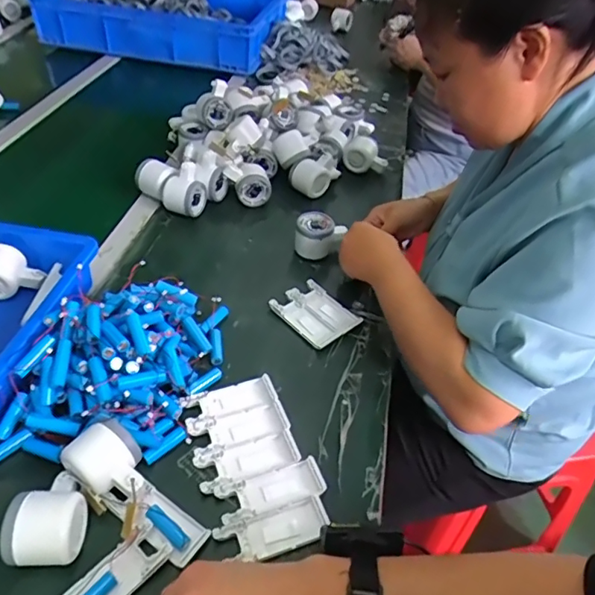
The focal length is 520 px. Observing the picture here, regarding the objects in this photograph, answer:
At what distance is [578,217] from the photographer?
49.1 cm

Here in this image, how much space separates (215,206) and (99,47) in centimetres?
85.8

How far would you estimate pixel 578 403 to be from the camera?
67.7cm

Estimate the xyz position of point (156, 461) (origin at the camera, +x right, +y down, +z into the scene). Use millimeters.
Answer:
(-145, 169, 532)

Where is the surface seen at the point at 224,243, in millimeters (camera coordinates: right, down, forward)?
(-113, -84, 805)

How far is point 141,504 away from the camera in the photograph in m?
0.489

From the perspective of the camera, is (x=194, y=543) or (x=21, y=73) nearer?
(x=194, y=543)

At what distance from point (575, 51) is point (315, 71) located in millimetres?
1010

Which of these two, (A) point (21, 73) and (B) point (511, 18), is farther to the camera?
(A) point (21, 73)

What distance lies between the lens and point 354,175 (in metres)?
1.015

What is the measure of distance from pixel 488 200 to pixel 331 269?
10.12 inches

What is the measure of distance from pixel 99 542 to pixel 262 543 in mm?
149

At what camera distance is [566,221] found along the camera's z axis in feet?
1.637

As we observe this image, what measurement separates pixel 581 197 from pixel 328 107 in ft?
2.450

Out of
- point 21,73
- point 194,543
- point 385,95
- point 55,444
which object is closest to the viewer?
point 194,543

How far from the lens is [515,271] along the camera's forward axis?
52.4 cm

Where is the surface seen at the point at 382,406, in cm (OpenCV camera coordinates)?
(9.9, 12.8, 60.3)

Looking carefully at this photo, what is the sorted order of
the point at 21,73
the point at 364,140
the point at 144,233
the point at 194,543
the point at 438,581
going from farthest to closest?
the point at 21,73
the point at 364,140
the point at 144,233
the point at 194,543
the point at 438,581

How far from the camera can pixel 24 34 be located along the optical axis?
1.693 meters

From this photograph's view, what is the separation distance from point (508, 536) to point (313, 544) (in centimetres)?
95.7

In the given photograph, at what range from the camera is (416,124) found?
1.501m

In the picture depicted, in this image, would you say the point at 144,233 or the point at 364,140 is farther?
the point at 364,140

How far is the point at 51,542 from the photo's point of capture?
1.406 ft
